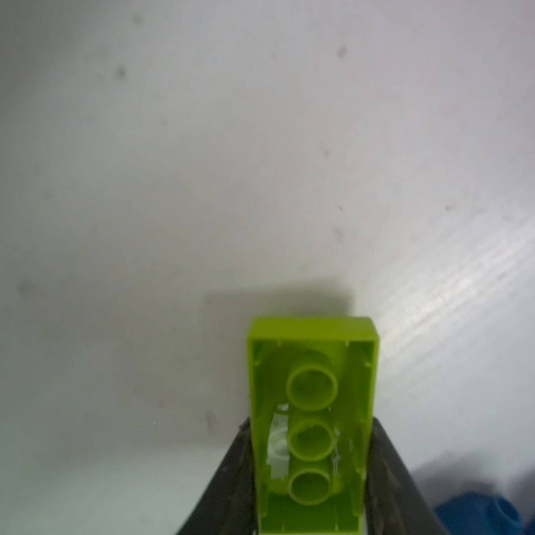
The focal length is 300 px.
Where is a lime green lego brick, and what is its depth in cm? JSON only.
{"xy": [325, 450], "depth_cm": 8.1}
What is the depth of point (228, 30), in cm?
6.2
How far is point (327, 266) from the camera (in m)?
0.080
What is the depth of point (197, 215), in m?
0.075
